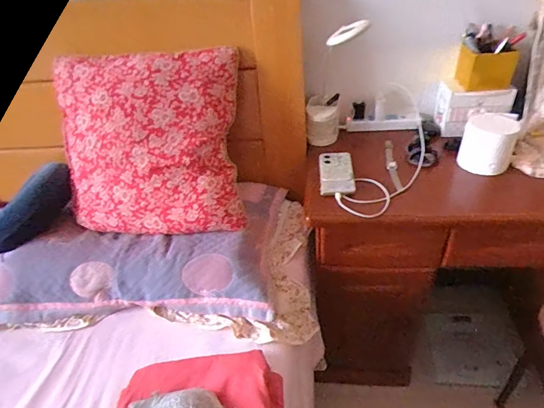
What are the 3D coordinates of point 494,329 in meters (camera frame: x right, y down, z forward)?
(0.772, 0.435, 1.315)

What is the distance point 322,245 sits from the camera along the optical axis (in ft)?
2.951

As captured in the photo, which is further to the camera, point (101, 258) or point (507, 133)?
point (101, 258)

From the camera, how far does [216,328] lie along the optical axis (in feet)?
2.659

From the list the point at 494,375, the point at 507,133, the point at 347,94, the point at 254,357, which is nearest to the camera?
the point at 254,357

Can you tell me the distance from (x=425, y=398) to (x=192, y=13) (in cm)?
127.0

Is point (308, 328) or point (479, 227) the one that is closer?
point (308, 328)

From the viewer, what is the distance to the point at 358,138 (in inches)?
43.64

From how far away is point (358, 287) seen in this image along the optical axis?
42.03 inches

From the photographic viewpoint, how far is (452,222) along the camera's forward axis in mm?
938

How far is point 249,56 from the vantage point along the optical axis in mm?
908

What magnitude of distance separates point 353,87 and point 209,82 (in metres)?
0.402

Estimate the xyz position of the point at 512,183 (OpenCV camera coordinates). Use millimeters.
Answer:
(587, -50, 926)

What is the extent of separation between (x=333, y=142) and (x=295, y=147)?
0.132m

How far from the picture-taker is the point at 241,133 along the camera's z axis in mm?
1000

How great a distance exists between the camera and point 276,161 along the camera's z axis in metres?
1.130

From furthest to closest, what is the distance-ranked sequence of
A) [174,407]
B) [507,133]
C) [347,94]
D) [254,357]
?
[347,94]
[507,133]
[254,357]
[174,407]

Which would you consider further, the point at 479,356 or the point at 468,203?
the point at 479,356

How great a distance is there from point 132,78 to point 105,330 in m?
0.578

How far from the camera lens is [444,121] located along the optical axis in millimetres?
1000

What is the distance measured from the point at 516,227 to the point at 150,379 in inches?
35.99

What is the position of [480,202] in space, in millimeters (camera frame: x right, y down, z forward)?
(529, -5, 962)

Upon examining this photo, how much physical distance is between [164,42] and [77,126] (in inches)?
18.40
